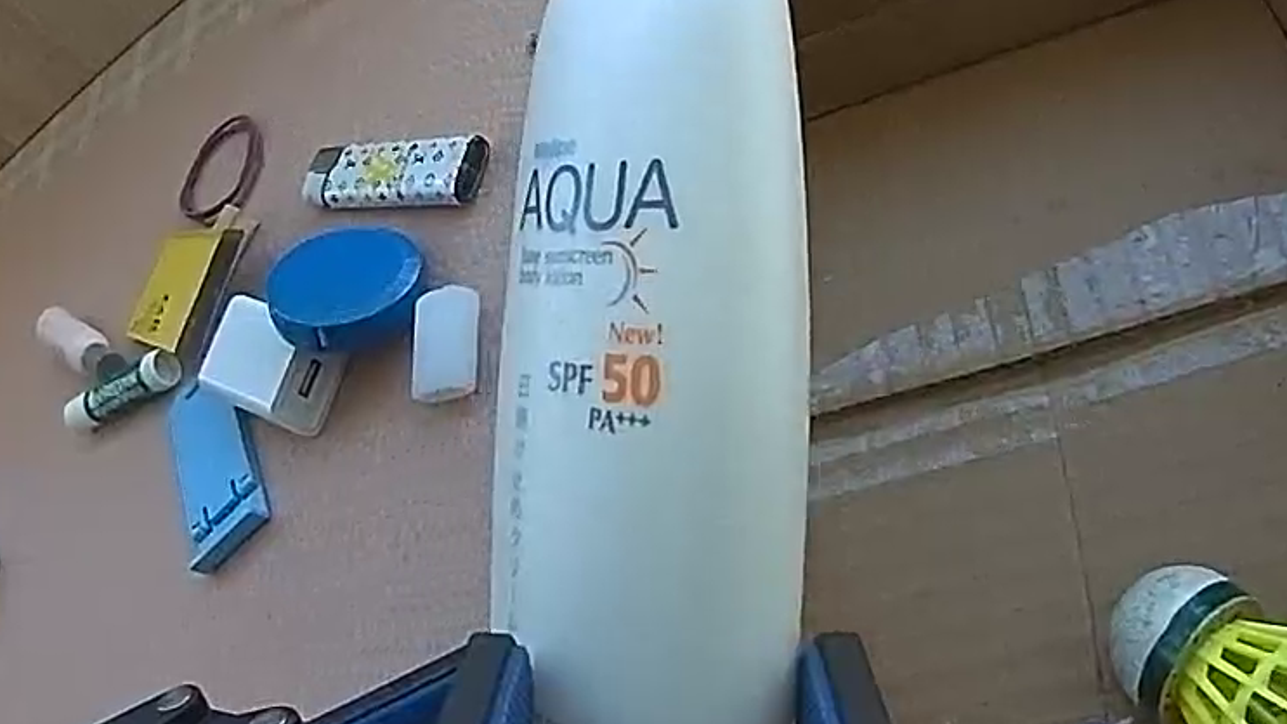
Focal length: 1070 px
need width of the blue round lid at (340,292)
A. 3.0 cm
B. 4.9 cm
B.
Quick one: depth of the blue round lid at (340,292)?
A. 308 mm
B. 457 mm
A.
